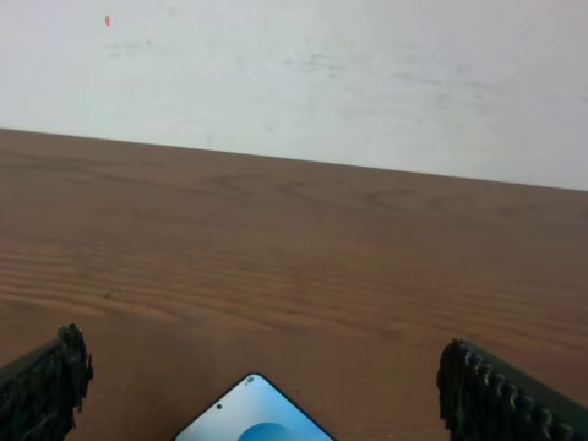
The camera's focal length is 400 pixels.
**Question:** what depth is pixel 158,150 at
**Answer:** About 57.3 centimetres from the camera.

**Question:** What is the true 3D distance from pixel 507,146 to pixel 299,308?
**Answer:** Around 47.5 centimetres.

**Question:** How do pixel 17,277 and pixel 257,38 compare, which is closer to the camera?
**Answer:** Pixel 17,277 is in front.

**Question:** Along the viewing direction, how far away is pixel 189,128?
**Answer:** 57.6 centimetres, roughly.

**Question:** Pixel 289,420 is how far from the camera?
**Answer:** It's about 24.6 centimetres away.

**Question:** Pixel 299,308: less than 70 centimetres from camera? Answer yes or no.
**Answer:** Yes

